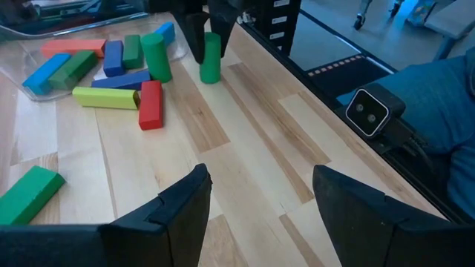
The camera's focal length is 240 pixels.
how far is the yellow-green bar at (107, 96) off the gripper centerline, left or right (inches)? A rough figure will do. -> Around 7 in left.
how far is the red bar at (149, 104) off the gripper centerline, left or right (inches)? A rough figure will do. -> Around 5 in left.
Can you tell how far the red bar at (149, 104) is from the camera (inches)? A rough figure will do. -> About 11 in from the camera.
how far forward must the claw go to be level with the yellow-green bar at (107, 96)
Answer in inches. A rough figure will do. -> 7 in ahead.
